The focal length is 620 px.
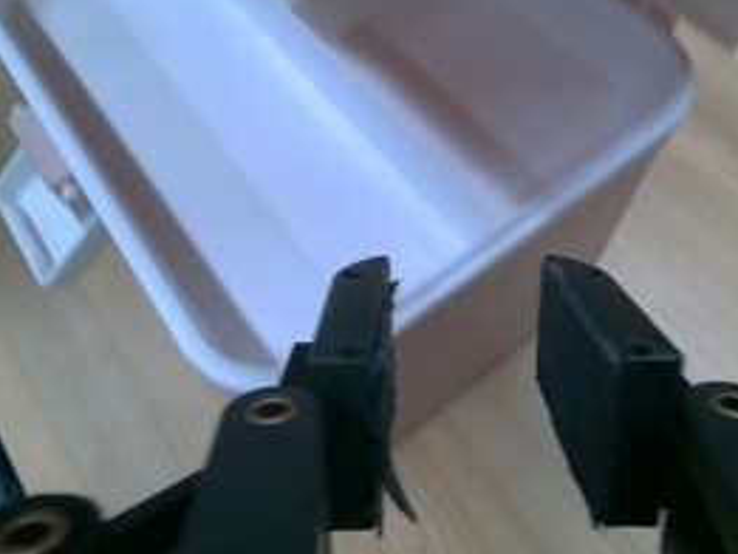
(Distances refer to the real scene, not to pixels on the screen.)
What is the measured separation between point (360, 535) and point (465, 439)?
5.7 centimetres

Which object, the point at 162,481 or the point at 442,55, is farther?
the point at 162,481

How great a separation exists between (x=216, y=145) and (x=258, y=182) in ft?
0.070

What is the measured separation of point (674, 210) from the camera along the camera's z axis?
291 millimetres

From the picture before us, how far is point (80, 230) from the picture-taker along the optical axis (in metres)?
0.184

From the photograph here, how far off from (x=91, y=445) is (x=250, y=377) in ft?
0.575

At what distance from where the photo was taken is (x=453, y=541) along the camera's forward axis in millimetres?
241

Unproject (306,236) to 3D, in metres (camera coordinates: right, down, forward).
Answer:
(-0.018, -0.012, 0.181)

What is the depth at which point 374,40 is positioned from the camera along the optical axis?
21.3 centimetres

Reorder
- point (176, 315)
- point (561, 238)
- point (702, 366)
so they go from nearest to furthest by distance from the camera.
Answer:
1. point (176, 315)
2. point (561, 238)
3. point (702, 366)

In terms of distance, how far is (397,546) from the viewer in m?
0.242

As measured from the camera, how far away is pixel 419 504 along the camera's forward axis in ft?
0.814

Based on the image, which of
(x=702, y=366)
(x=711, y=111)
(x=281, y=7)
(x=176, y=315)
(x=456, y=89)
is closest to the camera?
(x=176, y=315)

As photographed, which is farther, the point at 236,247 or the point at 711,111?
the point at 711,111

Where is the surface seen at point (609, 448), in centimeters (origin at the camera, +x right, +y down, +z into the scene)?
(2.9, 2.1, 7.3)

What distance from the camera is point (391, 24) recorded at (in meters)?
0.215

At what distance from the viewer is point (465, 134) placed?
191 mm

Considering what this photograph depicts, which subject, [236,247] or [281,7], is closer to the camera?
[236,247]

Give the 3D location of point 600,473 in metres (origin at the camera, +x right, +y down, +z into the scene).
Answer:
(0.029, 0.025, 0.075)

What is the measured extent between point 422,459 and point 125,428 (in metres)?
0.130

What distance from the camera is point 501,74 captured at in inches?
7.88

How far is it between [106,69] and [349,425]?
19.1 cm

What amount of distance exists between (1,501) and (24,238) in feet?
0.538
